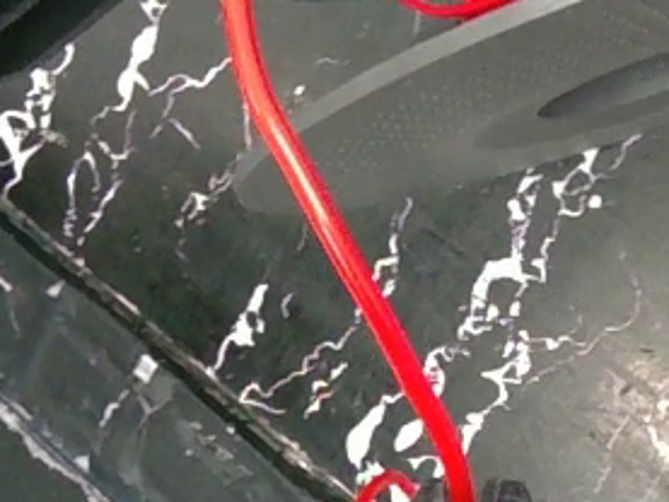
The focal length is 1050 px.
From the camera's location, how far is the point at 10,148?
471mm

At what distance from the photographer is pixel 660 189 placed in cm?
34.3

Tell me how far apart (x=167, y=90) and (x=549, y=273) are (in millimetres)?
169

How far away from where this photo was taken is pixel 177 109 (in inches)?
17.03

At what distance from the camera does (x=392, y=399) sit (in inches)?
15.41

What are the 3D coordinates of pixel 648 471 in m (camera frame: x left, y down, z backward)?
(-0.108, 0.076, -0.346)

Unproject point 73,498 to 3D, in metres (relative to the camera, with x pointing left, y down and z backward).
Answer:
(0.109, 0.106, -0.462)

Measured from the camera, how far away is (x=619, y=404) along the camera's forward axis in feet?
1.15

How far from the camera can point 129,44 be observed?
44.2 centimetres

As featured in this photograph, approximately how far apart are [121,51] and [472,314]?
0.580 feet

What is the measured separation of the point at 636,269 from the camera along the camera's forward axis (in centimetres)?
34.7

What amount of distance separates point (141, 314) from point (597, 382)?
7.48 inches

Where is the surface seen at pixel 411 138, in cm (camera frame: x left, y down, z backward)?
(-1.7, -2.2, -21.8)

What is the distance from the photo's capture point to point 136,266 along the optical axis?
1.456 feet

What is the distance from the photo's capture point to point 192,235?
1.415 feet

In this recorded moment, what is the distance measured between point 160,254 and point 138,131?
0.05m

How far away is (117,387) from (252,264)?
86mm
